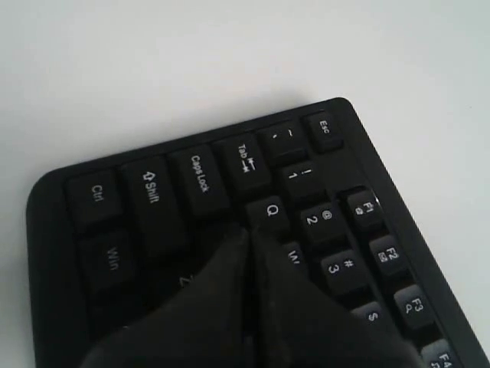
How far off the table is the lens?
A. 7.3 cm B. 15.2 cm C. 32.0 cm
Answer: B
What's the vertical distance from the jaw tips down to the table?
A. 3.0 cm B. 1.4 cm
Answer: A
